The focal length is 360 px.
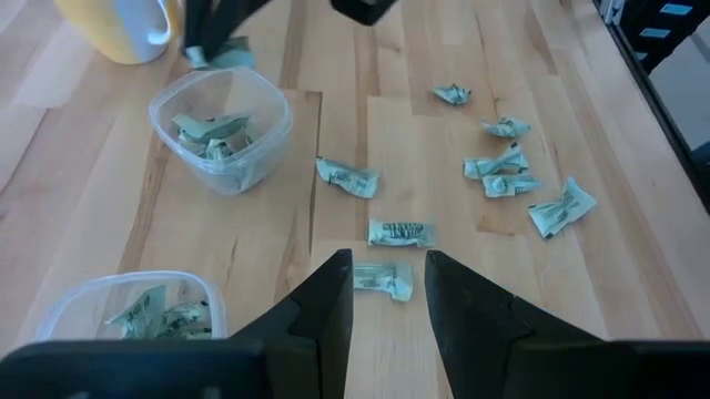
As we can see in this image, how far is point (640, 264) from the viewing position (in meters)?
0.294

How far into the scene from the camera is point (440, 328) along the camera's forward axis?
3.59 inches

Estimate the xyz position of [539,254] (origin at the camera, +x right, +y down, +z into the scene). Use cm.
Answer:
(14.6, 4.1, 28.7)

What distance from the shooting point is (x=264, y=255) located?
26.2cm

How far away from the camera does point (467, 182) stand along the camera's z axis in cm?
31.4

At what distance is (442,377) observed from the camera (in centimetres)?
23.4

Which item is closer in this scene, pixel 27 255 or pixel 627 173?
pixel 27 255

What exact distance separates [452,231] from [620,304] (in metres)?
0.139

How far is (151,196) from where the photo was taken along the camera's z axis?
273 millimetres

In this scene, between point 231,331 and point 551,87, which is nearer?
point 231,331

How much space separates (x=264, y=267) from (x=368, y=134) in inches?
5.93

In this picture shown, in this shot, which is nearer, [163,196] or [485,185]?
[163,196]

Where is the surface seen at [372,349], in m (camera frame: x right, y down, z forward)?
(0.009, 0.098, 0.238)

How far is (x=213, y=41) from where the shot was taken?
0.198m

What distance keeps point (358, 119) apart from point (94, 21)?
0.230 metres

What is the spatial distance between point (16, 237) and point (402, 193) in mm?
281

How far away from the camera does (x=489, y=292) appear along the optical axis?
0.077 meters
